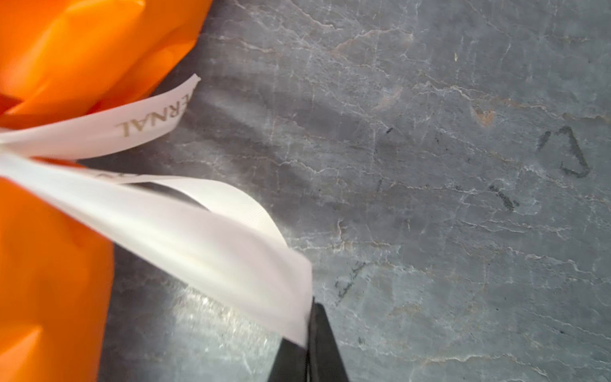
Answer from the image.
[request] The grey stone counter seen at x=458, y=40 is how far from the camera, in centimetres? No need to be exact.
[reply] Around 20 centimetres
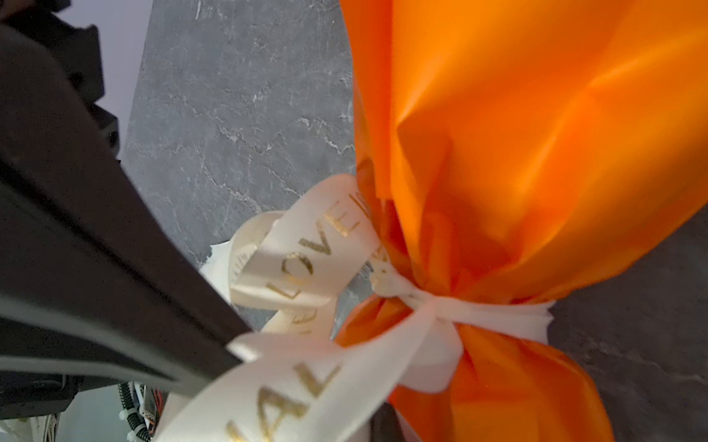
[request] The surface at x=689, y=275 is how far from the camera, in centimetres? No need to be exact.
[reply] Around 11 centimetres
